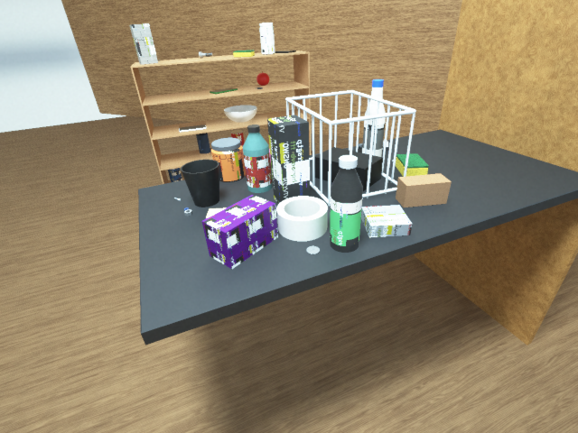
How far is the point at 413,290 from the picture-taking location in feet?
4.49

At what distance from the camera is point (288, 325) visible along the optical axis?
1240mm

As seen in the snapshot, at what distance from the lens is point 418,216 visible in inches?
27.64

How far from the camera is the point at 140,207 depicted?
80.5cm

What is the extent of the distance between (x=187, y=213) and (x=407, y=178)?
0.52 metres

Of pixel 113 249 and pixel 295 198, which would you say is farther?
pixel 113 249

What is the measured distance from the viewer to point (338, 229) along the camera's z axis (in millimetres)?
583

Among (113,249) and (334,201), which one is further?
(113,249)

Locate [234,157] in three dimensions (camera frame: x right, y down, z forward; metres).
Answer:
(-0.149, -0.161, 0.872)

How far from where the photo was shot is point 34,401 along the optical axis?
3.371 ft

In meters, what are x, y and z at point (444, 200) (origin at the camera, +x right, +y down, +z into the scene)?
(0.359, -0.036, 0.737)

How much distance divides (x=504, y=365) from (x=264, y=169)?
3.330 ft

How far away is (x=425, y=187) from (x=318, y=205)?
0.25 meters

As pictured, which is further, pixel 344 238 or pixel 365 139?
pixel 365 139

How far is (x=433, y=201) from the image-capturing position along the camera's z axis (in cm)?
73.5

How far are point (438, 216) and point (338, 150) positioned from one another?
33.8 cm

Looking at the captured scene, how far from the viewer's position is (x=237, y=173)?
2.947ft
